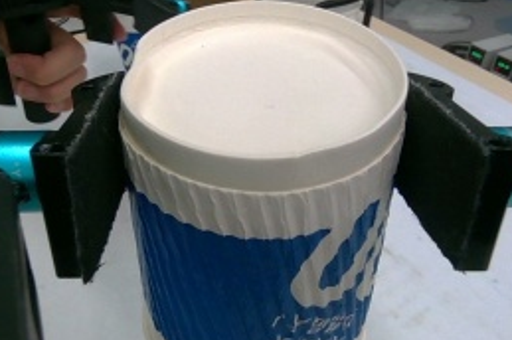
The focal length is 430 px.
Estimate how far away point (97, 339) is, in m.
0.245
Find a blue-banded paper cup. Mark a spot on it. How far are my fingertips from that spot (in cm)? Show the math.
Where the fingertips would meet: at (257, 158), depth ≈ 11.2 cm
Blue-banded paper cup: at (265, 85), depth ≈ 8.8 cm
Forward = object depth − fingertip depth = 8.8 − 11.2 = -2.4 cm
Right of the fingertips ≈ 0.0 cm
Down from the fingertips ≈ -1.7 cm
Straight-line distance = √(forward² + right² + down²) = √((-2.4)² + 0.0² + (-1.7)²) = 2.9 cm
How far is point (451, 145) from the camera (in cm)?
8.1
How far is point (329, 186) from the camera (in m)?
0.074
